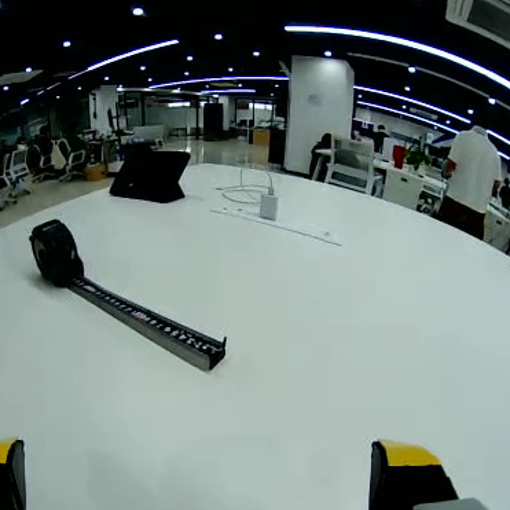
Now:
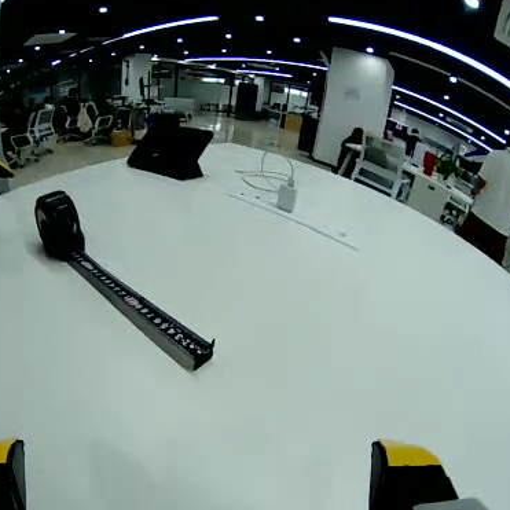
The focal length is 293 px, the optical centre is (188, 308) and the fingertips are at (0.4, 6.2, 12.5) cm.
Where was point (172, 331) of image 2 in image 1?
[183, 337]
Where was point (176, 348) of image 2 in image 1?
[190, 351]
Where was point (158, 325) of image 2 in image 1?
[169, 333]
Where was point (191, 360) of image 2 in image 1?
[206, 361]
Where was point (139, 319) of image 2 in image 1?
[149, 330]
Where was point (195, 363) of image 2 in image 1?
[211, 363]
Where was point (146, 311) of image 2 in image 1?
[155, 322]
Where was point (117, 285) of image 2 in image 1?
[122, 302]
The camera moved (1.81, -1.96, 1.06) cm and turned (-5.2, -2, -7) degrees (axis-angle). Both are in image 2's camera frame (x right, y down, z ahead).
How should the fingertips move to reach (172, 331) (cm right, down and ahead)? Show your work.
Same point in image 1: (183, 337)
Lens distortion: small
Corrected for the turn = (183, 337) rotated by (5.2, 2, 7) degrees = (191, 310)
Disparity in y = 310 - 331 = -21 px
Pixels from centre = 310 - 308 = 2 px
Depth = (focal length * move down - pixels from centre * move ahead) / disparity = (293 * (-1.96) - 2 * 1.06) / (-21) = (-574.28 - 2.12) / (-21) = -576.4 / (-21) = 27.4 cm
Right of the camera = (x - centre x) * depth / focal length = (172 - 188) * 27.4 / 293 = -1.5 cm
Down from the camera = (y - centre y) * depth / focal length = (331 - 308) * 27.4 / 293 = 2.2 cm
Offset = (right, down, depth) - fingertips = (-1.5, 2.2, 27.4) - (0.4, 6.2, 12.5) = (-1.9, -4.0, 14.9) cm
If I closed now, would that point be between the fingertips? no
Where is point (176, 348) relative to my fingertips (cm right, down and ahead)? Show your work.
Same point in image 1: (190, 351)
Lens distortion: small
Corrected for the turn = (190, 351) rotated by (5.2, 2, 7) degrees = (197, 325)
Disparity in y = 325 - 348 = -23 px
Pixels from centre = 325 - 308 = 17 px
Depth = (focal length * move down - pixels from centre * move ahead) / disparity = (293 * (-1.96) - 17 * 1.06) / (-23) = (-574.28 - 18.02) / (-23) = -592.3 / (-23) = 25.8 cm
Right of the camera = (x - centre x) * depth / focal length = (176 - 188) * 25.8 / 293 = -1.1 cm
Down from the camera = (y - centre y) * depth / focal length = (348 - 308) * 25.8 / 293 = 3.5 cm
Offset = (right, down, depth) - fingertips = (-1.1, 3.5, 25.8) - (0.4, 6.2, 12.5) = (-1.5, -2.7, 13.3) cm
If I closed now, would that point be between the fingertips? no
